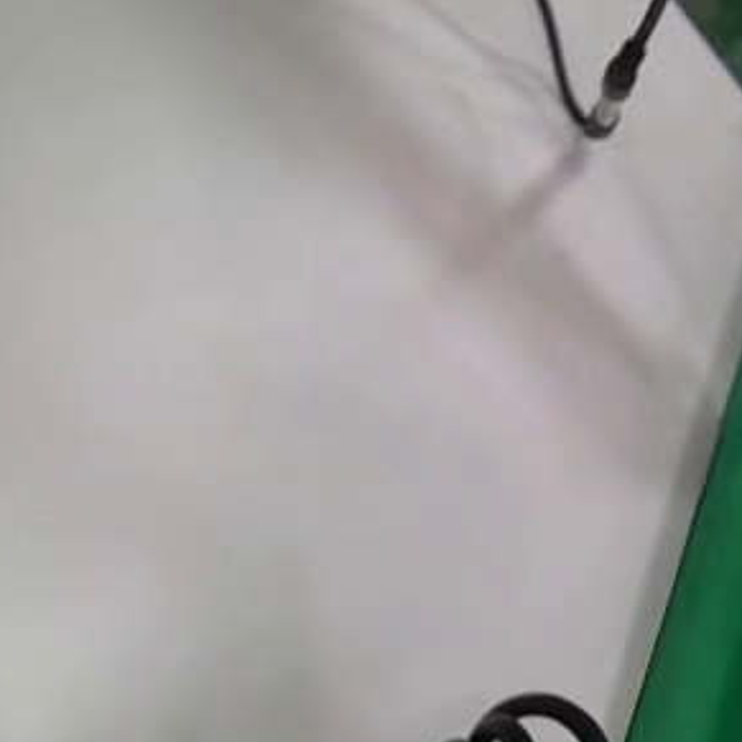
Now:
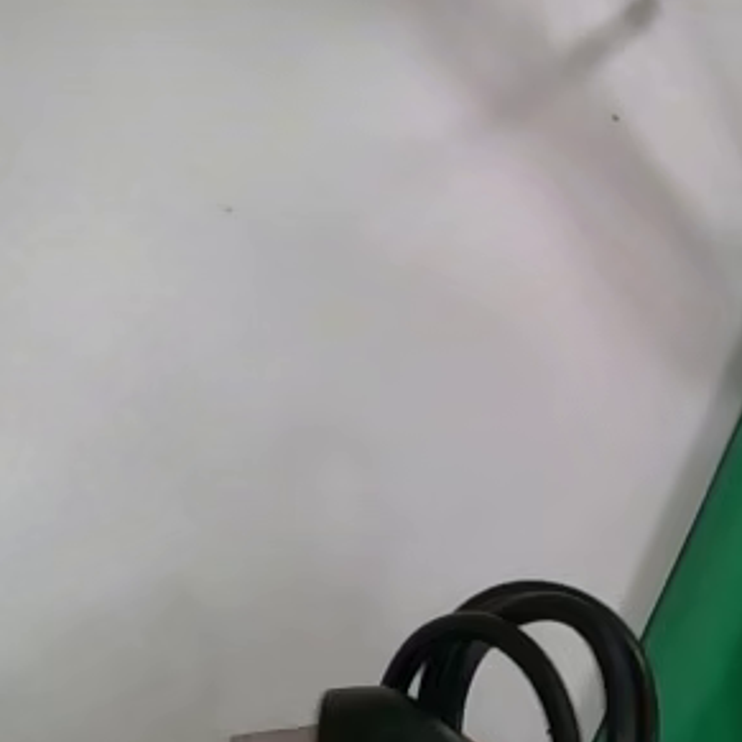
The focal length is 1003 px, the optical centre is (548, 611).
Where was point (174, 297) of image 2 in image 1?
[213, 470]
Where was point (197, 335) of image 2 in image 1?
[235, 501]
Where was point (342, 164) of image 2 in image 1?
[338, 333]
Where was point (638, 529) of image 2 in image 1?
[618, 627]
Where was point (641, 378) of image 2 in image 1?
[606, 490]
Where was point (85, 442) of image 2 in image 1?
[153, 608]
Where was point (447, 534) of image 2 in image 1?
[457, 652]
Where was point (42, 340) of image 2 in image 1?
[110, 523]
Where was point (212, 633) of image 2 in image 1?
out of view
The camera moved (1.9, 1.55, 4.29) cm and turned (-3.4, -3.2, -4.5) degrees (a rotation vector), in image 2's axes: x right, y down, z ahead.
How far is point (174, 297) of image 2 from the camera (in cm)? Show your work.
In image 1: (213, 470)
Lens distortion: small
Without the rotation = (213, 470) rotated by (3.4, 3.2, 4.5) degrees = (285, 388)
Disparity in x = 285 - 174 = 111 px
Pixels from centre = 285 - 548 = -263 px
Depth = (focal length × move right - pixels from centre × move ahead) / disparity = (1003 × 1.9 - (-263) × 4.29) / 111 = (1905.7 - (-1128.27)) / 111 = 3033.97 / 111 = 27.3 cm
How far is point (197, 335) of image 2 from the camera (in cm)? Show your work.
In image 1: (235, 501)
Lens distortion: small
Without the rotation = (235, 501) rotated by (3.4, 3.2, 4.5) degrees = (305, 421)
Disparity in x = 305 - 197 = 108 px
Pixels from centre = 305 - 548 = -243 px
Depth = (focal length × move right - pixels from centre × move ahead) / disparity = (1003 × 1.9 - (-243) × 4.29) / 108 = (1905.7 - (-1042.47)) / 108 = 2948.17 / 108 = 27.3 cm
